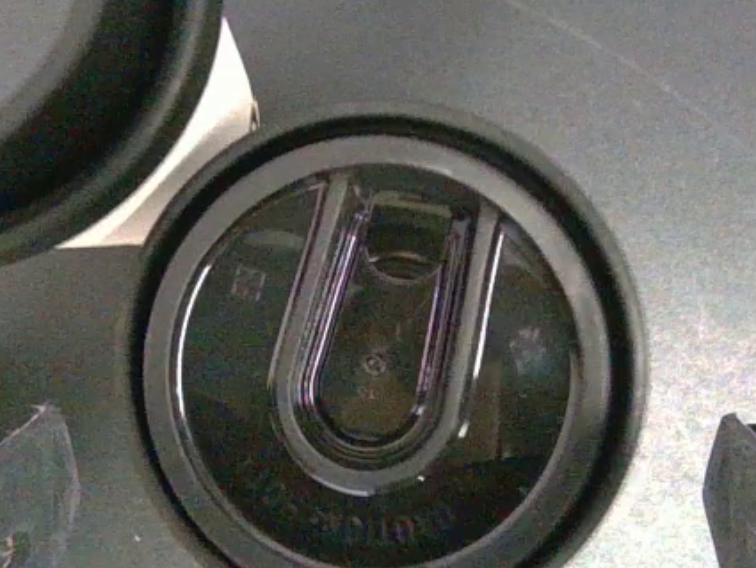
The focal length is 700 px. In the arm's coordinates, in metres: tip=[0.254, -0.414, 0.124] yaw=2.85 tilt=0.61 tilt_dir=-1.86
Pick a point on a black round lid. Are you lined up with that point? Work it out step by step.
Black round lid: pixel (321, 266)
Where the gripper would land, going straight down: (393, 446)
Error right in the picture ≈ -0.011 m
Error up in the picture ≈ 0.027 m
Picture right, in the arm's axes = (cos(yaw), sin(yaw)) = (cos(2.85), sin(2.85)) = (-0.958, 0.287)
Picture up, in the arm's axes = (-sin(yaw), cos(yaw)) = (-0.287, -0.958)
Move = error right × picture right + error up × picture up = -0.011 × (-0.958, 0.287) + 0.027 × (-0.287, -0.958) = (0.003, -0.029) m
Goal = tip + move = (0.254, -0.414) + (0.003, -0.029) = (0.257, -0.443) m
Length of the move = √(0.003² + (-0.029)²) = 0.029 m
Lined up (within 0.02 m)? 0.029 ≥ 0.02, so no
